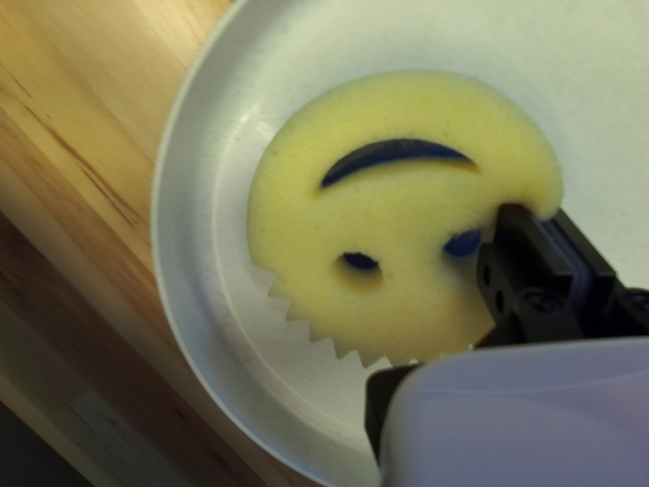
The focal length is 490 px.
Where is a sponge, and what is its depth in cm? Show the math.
Location: (386, 207)
Endpoints: (322, 337), (469, 77)
Size in pixels = sqrt((469 - 322)**2 + (337 - 77)**2) = 299 px
Real size ~ 10.0 cm
Depth = focal length * real size / size in pixels = 490 * 10.0 / 299 = 16.4 cm
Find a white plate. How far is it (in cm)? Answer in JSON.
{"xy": [195, 263], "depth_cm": 20.3}
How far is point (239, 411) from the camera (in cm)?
21.3
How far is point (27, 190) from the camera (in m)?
0.210
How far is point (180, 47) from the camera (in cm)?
18.4
